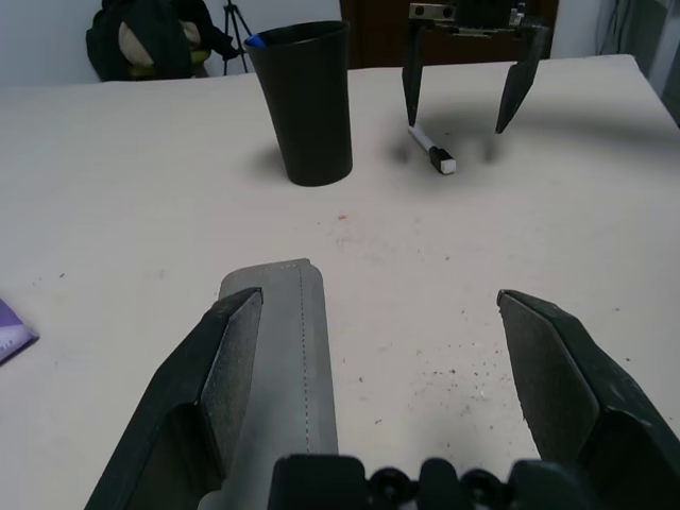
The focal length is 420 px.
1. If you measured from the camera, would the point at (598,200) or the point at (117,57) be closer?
The point at (598,200)
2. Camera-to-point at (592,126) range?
0.37 m
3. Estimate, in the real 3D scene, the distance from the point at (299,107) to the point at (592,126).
0.27 m
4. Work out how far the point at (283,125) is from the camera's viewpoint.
0.33 m
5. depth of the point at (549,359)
0.09 m
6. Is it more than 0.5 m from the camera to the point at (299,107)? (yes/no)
No
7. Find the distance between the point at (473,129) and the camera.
0.41 m
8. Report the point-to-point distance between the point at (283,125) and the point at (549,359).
0.28 m
